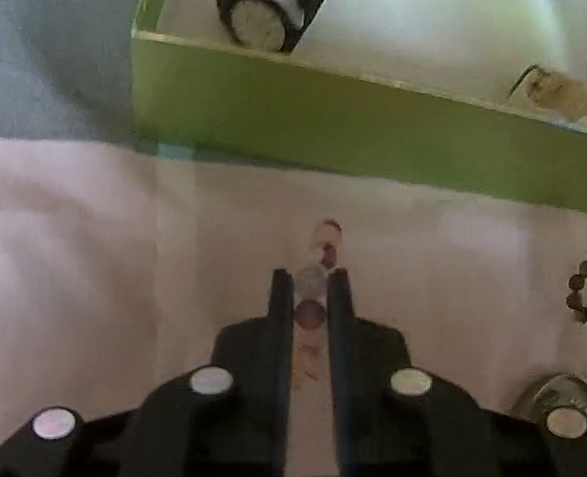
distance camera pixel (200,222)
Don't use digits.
one hundred ninety-eight millimetres
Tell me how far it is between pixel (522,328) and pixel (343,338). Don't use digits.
one hundred fifty-six millimetres
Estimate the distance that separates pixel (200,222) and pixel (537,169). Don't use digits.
one hundred forty-five millimetres
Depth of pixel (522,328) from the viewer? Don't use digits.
two hundred nineteen millimetres
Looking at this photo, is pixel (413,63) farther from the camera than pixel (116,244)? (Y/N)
Y
